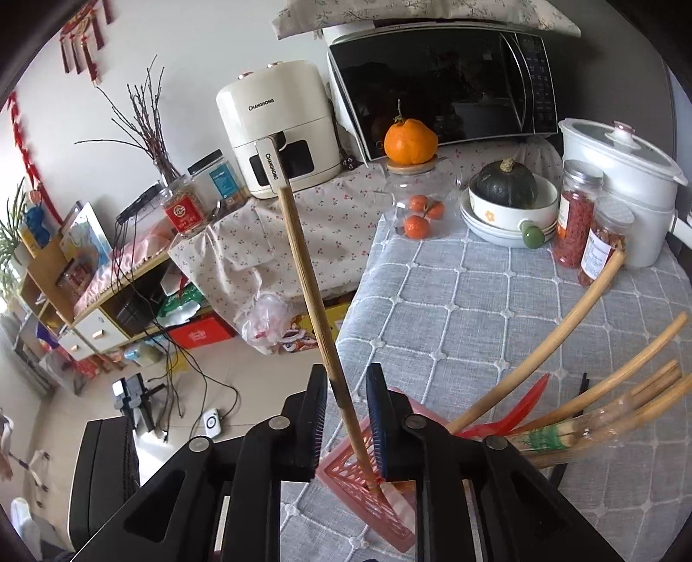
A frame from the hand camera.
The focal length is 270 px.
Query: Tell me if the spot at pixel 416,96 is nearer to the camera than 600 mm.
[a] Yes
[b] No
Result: [a]
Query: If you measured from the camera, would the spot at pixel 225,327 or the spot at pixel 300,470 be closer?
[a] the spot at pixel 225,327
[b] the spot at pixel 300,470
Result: [b]
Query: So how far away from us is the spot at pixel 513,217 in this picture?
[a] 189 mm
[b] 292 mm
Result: [b]
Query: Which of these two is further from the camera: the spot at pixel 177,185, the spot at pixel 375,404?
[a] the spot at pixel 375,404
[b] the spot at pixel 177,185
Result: [b]
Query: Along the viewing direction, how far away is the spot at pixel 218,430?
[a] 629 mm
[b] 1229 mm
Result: [a]
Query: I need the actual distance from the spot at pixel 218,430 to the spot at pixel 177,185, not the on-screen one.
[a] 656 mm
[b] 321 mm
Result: [a]
